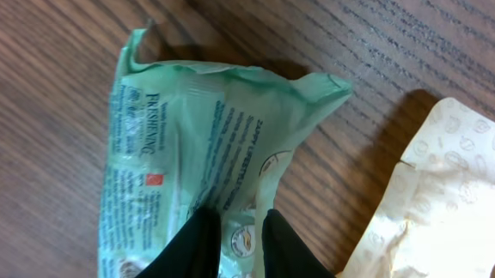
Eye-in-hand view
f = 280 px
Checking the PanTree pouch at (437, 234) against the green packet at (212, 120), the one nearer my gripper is the green packet.
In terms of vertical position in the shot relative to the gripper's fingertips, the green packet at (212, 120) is further up.
